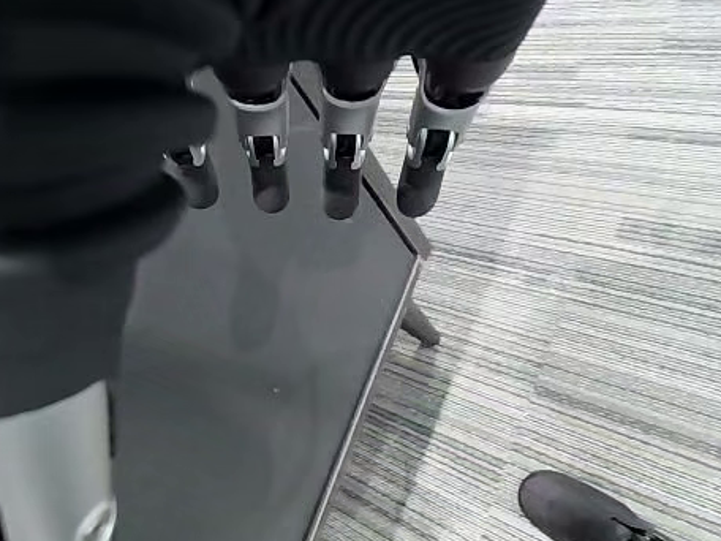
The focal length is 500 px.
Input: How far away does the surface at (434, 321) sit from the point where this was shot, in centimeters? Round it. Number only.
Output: 70
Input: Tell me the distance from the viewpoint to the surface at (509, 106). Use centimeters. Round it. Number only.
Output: 79
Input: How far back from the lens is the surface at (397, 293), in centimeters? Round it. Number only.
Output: 42
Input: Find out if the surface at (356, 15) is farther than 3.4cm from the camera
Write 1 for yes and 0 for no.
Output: 1
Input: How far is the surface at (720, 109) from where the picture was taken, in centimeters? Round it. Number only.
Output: 68
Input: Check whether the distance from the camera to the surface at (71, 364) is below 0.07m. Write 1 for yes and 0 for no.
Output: 1
